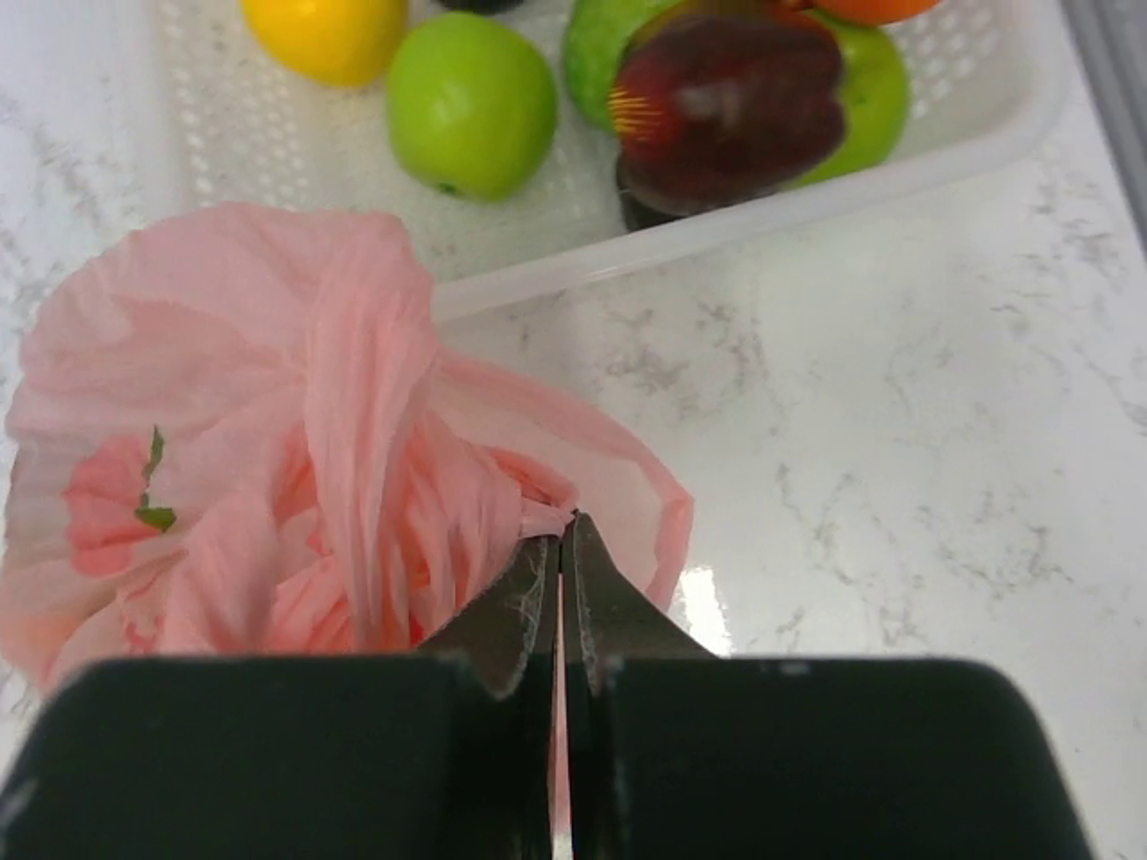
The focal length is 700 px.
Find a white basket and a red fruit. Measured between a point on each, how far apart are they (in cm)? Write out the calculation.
White basket: pixel (228, 126), depth ≈ 31.4 cm
Red fruit: pixel (726, 108), depth ≈ 23.5 cm
Gap across the image ≈ 20.9 cm
Depth gap = 31.4 - 23.5 = 7.9 cm
Straight-line distance = sqrt(gap across the image^2 + depth gap^2) = sqrt(20.9^2 + 7.9^2) = 22.3 cm
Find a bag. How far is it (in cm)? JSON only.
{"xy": [348, 515], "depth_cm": 11.8}
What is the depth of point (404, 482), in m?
0.124
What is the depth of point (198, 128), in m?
0.292
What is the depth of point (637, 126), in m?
0.246
